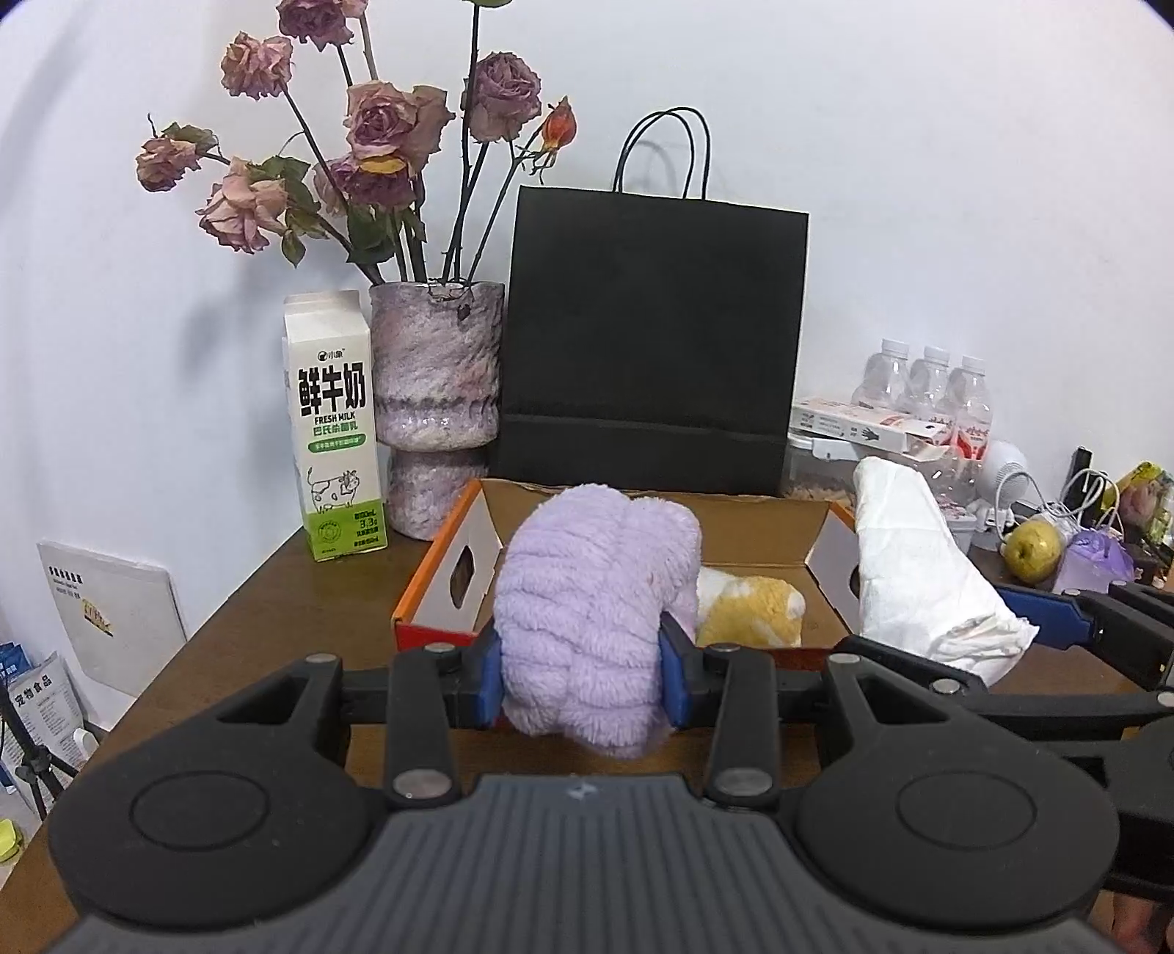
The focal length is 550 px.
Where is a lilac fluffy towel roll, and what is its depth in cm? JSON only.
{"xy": [593, 568], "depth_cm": 13.3}
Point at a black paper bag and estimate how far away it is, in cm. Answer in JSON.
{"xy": [650, 339], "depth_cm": 44.7}
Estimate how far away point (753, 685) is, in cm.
8.7
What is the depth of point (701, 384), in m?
0.46
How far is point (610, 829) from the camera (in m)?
0.05
